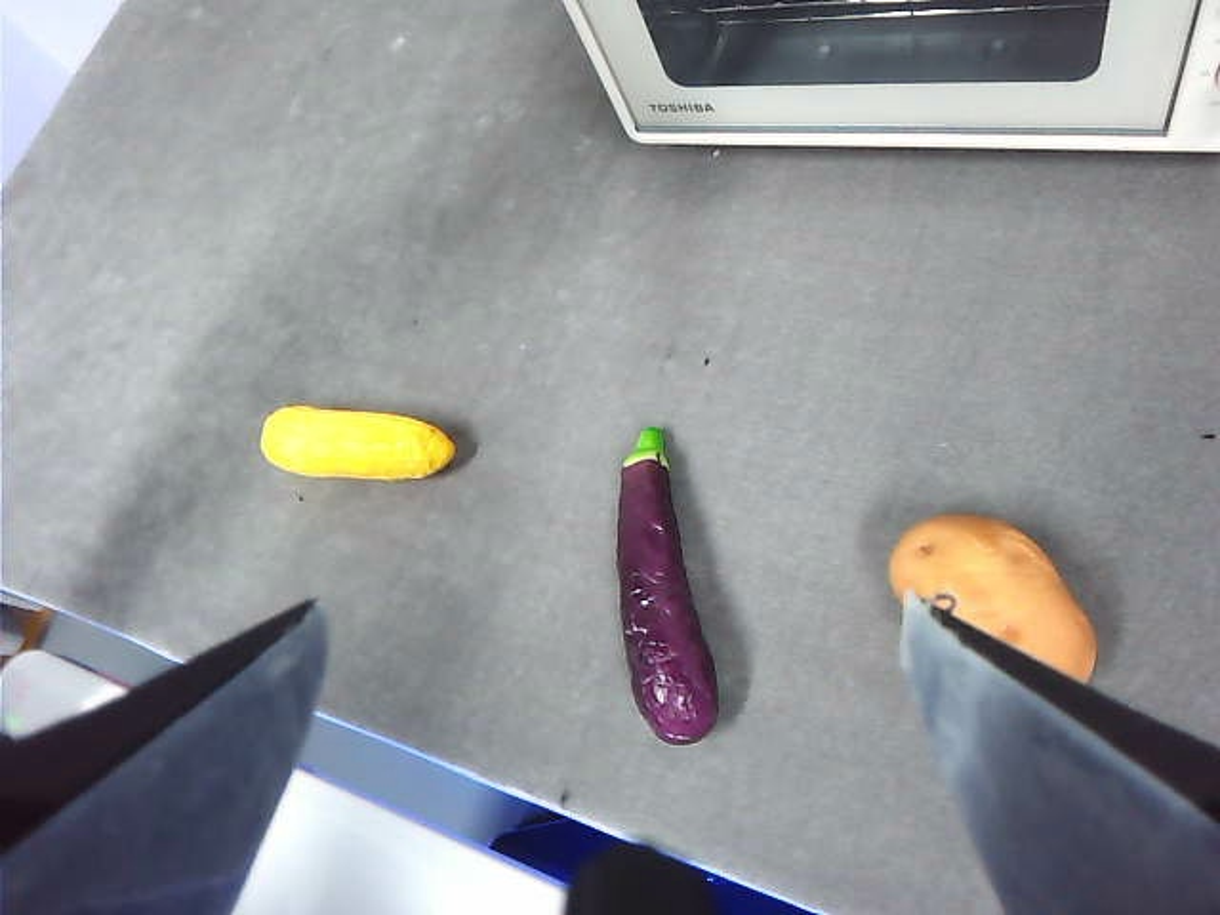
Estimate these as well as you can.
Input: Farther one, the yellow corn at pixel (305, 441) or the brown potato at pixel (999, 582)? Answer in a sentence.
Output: As for the yellow corn at pixel (305, 441) and the brown potato at pixel (999, 582), the farther away is the yellow corn.
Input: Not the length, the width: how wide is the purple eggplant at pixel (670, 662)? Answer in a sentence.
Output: Side to side, the width of the purple eggplant at pixel (670, 662) is about 3.4 centimetres.
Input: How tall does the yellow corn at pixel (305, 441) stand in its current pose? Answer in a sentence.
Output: As it sits, the yellow corn at pixel (305, 441) is 4.4 centimetres tall.
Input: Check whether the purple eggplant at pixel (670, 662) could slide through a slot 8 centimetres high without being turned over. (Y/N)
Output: Y
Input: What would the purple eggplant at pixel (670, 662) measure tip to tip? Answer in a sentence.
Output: Measured end to end, the purple eggplant at pixel (670, 662) is approximately 14.7 centimetres.
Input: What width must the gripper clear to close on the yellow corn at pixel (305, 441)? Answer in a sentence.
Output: The estimated width of the yellow corn at pixel (305, 441) is 3.9 centimetres.
